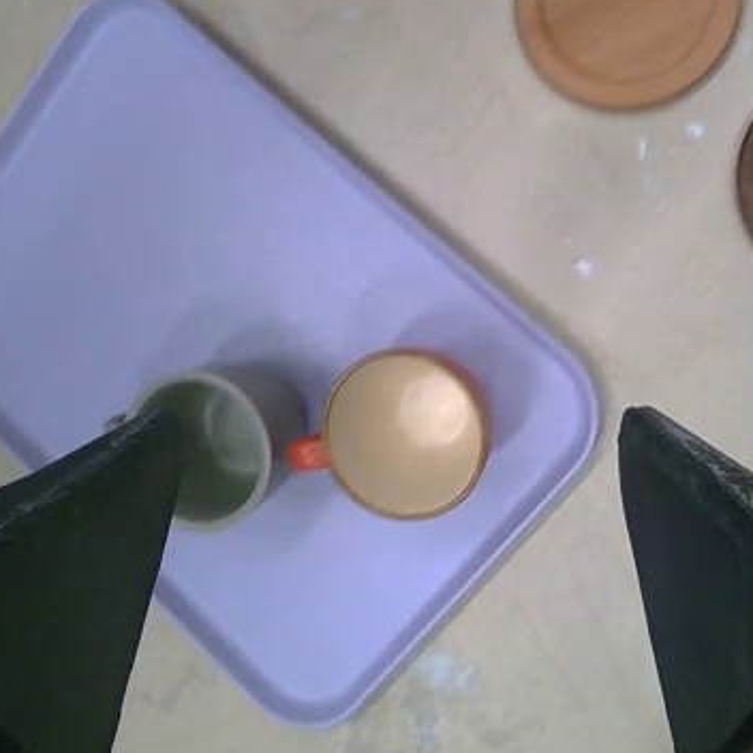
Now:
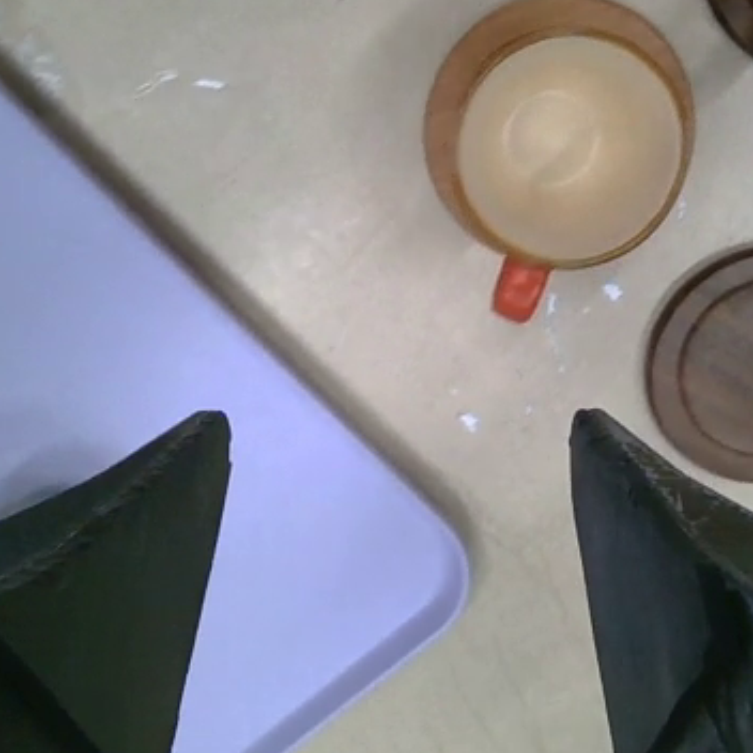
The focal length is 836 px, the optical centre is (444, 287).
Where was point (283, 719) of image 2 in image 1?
[446, 583]
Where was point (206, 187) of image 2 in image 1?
[353, 94]
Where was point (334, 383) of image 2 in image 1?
[465, 246]
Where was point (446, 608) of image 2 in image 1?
[582, 449]
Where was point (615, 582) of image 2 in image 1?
on the gripper
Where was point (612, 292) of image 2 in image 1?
[695, 129]
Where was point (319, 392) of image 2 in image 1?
[453, 254]
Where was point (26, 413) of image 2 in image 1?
[226, 301]
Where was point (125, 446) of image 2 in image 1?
[300, 320]
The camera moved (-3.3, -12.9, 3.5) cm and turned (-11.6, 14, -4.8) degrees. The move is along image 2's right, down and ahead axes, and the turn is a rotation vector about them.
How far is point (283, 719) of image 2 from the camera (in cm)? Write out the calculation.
Match in image 1: (446, 583)
Lens distortion: small
Without the rotation = (446, 583) rotated by (11.6, -14, 4.8) degrees = (225, 399)
Parallax in y = 399 - 719 = -320 px
Pixels from centre = 399 - 287 = 112 px
Depth = (focal length · move down - pixels from centre · move ahead) / parallax = (836 · (-12.9) - 112 · 3.5) / (-320) = (-10784.4 - 392) / (-320) = -11176.4 / (-320) = 34.9 cm
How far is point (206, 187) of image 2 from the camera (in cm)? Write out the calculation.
Match in image 1: (353, 94)
Lens distortion: small
Without the rotation = (353, 94) rotated by (11.6, -14, 4.8) degrees = (147, -132)
Parallax in y = -132 - 187 = -319 px
Pixels from centre = -132 - 287 = -419 px
Depth = (focal length · move down - pixels from centre · move ahead) / parallax = (836 · (-12.9) - (-419) · 3.5) / (-319) = (-10784.4 - (-1466.5)) / (-319) = -9317.9 / (-319) = 29.2 cm
